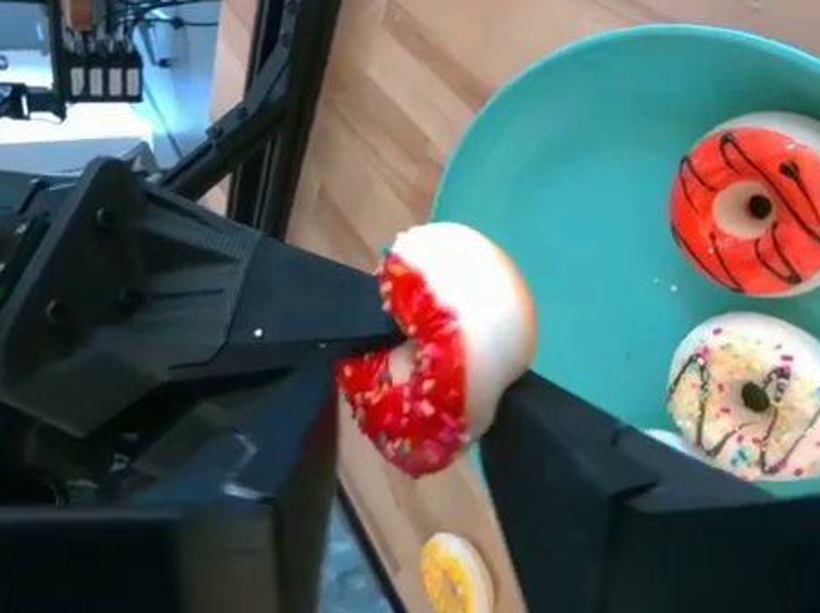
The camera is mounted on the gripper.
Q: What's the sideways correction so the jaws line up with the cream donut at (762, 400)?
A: 0.097 meters right
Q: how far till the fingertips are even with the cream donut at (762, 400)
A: 0.042 meters
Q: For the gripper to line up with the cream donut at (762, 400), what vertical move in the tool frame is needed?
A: 0.029 meters down
